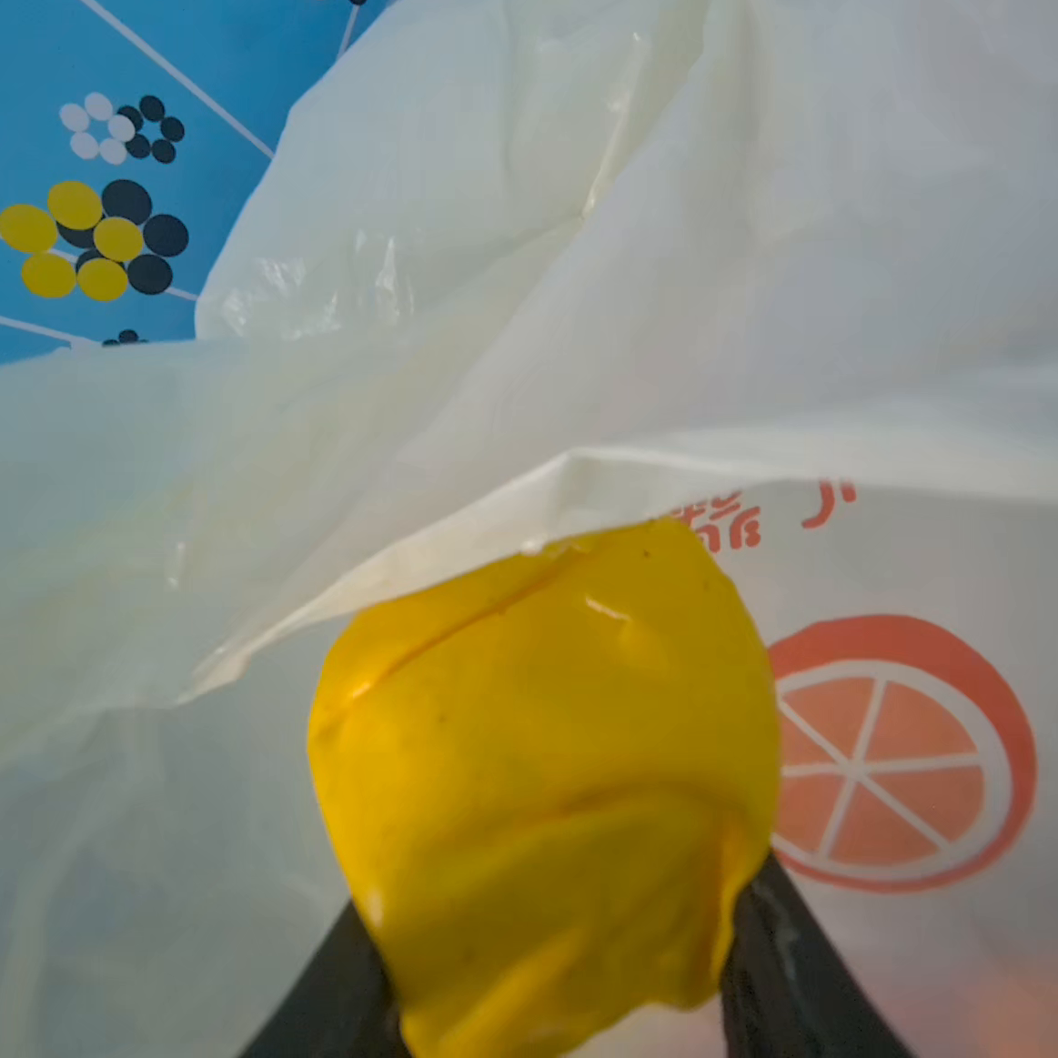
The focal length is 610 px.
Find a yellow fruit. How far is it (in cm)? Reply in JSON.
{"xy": [558, 851], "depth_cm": 7.0}
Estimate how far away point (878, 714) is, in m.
0.204
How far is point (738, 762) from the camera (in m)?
0.076
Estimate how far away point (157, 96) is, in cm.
38.4
